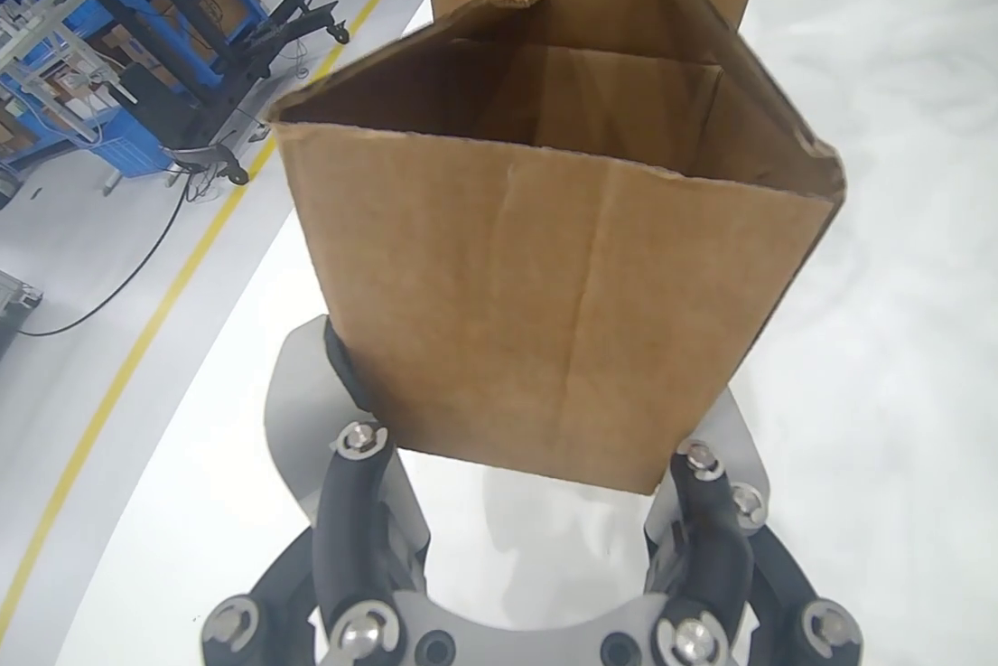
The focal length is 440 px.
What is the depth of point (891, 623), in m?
0.138
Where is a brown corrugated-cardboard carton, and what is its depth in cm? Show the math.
Pixel: (559, 206)
Edge pixels: (288, 178), (842, 178)
Size in pixels = 842 − 288 = 554 px
Real size ≈ 7.6 cm
Distance = focal length × real size / size in pixels = 440 × 7.6 / 554 = 6.0 cm
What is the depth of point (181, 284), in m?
1.578
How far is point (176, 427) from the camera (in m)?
0.282
